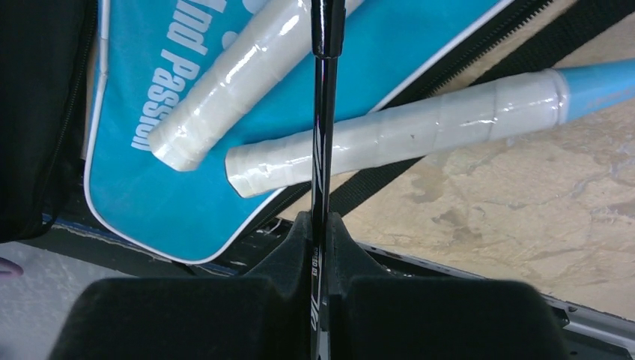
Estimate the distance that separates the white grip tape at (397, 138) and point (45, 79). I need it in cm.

Approx. 19.6 centimetres.

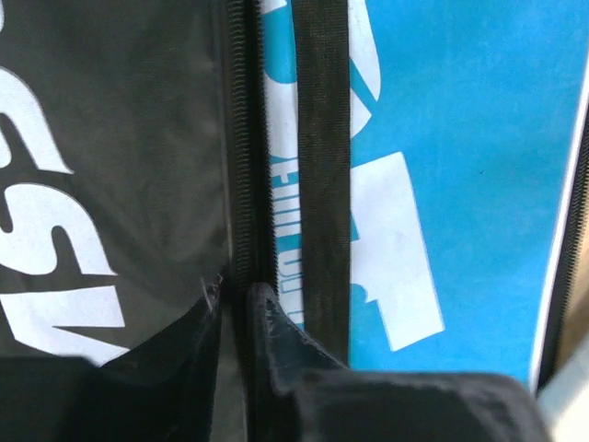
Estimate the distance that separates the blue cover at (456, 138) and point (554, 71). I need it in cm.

Approx. 3.9 centimetres.

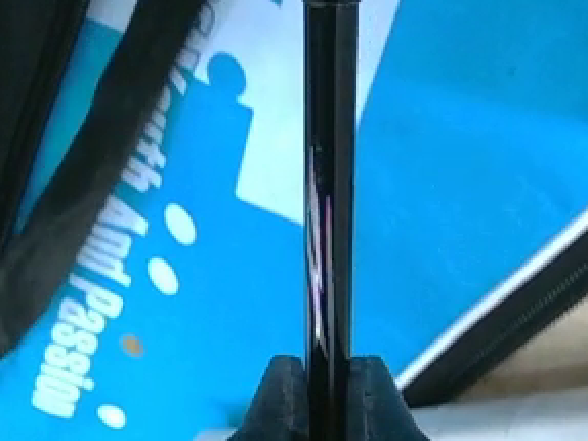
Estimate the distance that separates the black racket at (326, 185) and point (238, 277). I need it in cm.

Approx. 13.7 centimetres.

